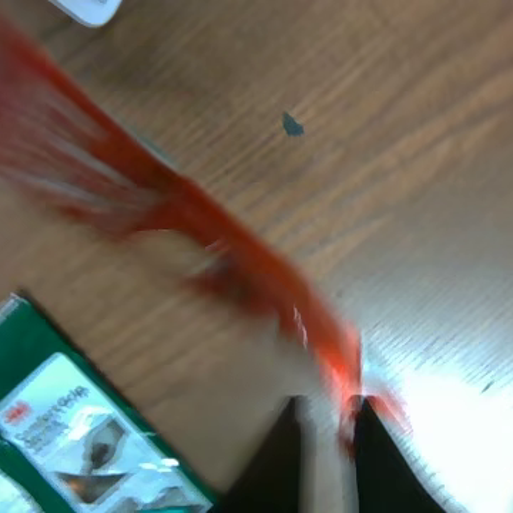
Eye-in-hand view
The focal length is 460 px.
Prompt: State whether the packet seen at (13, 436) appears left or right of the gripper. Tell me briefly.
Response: Relative to the end effector, the packet seen at (13, 436) falls on the left.

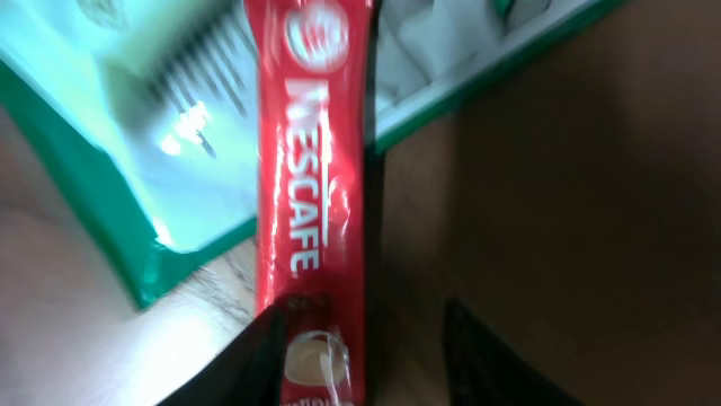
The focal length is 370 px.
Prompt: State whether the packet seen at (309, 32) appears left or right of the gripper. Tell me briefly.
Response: Relative to the end effector, the packet seen at (309, 32) falls on the left.

